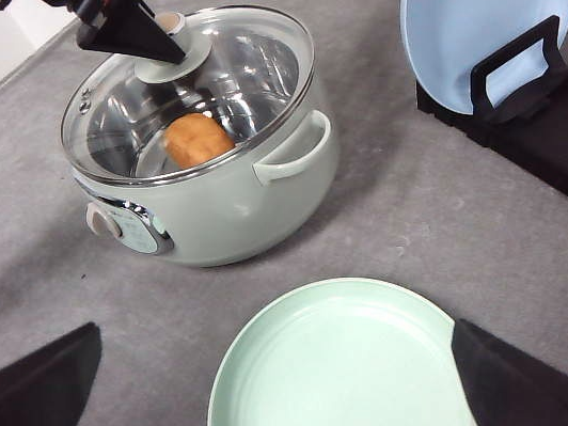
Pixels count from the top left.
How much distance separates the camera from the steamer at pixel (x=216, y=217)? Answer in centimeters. 39.2 centimeters.
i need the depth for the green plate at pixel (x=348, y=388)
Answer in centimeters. 36.3 centimeters.
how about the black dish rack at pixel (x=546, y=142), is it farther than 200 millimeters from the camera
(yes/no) Yes.
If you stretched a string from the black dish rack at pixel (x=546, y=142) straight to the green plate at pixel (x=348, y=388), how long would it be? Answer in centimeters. 29.5 centimeters.
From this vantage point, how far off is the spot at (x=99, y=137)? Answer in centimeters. 45.7 centimeters.
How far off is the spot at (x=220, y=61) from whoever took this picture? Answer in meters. 0.508 meters.
